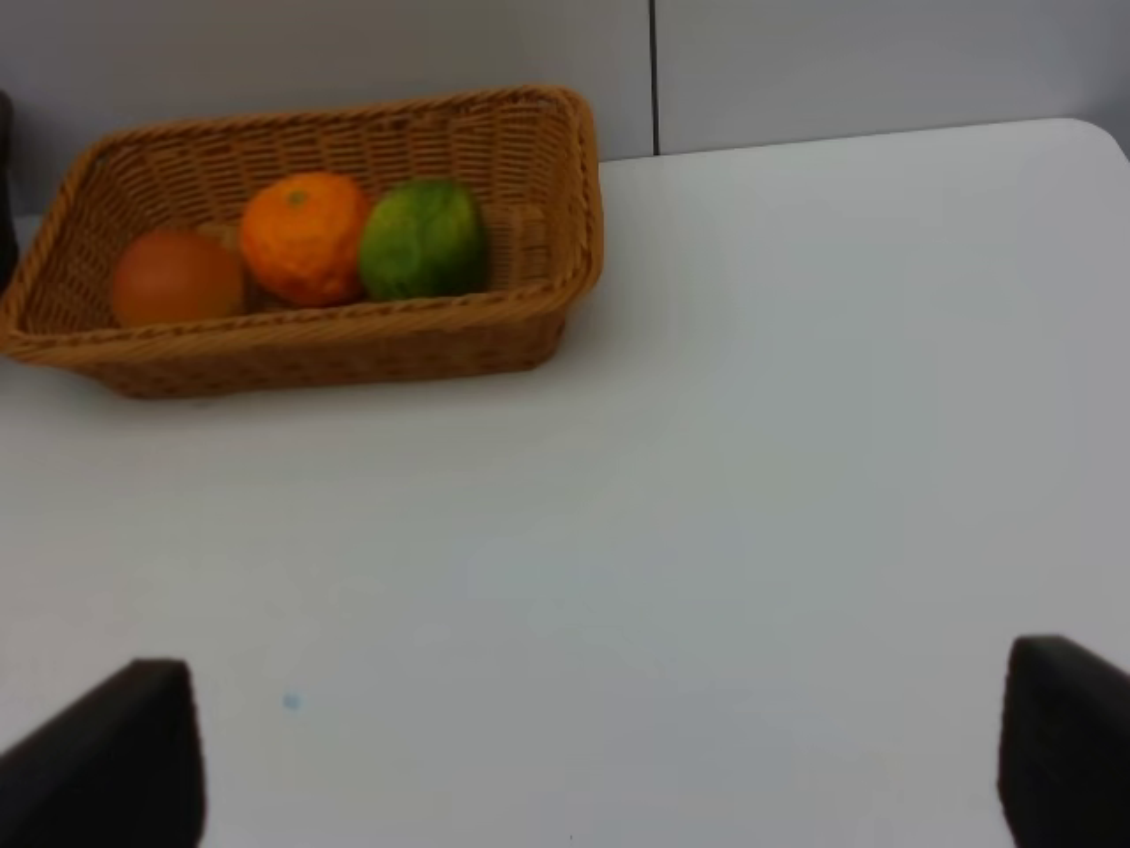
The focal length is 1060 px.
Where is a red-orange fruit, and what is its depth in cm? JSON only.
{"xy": [173, 280], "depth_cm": 52.5}
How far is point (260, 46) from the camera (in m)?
0.604
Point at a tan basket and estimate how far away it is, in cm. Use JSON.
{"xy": [320, 352], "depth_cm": 51.2}
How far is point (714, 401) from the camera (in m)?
0.518
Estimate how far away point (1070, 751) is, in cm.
10.4
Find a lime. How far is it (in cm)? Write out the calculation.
Location: (426, 239)
Endpoints: (362, 240), (488, 240)
Span in the image = 488 - 362 = 126 px
Real span ≈ 6.3 cm
Distance from the camera = focal length × real span / span in the image = 1060 × 6.3 / 126 = 53.0 cm
